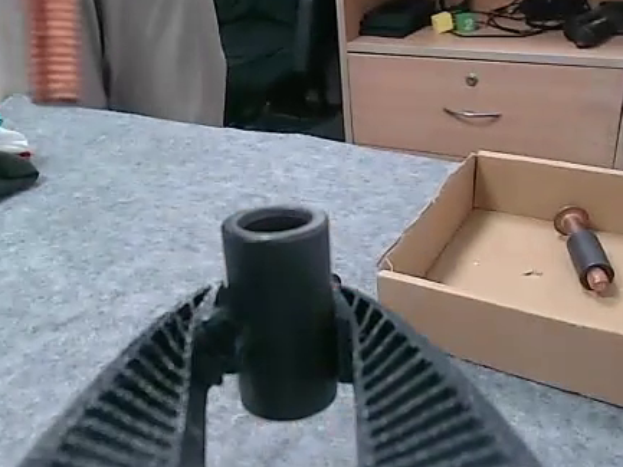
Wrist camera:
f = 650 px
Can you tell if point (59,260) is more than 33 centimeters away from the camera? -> yes
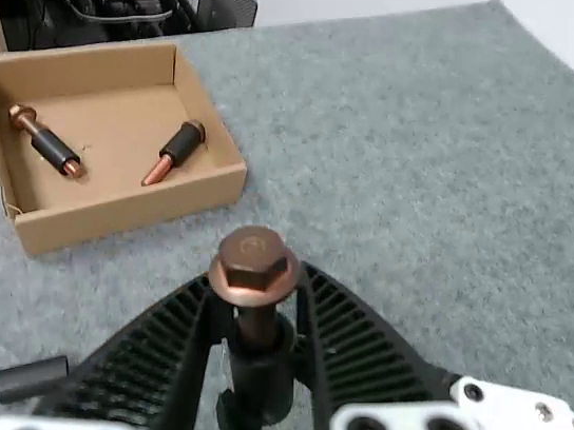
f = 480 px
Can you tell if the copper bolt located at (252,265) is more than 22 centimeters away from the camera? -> no
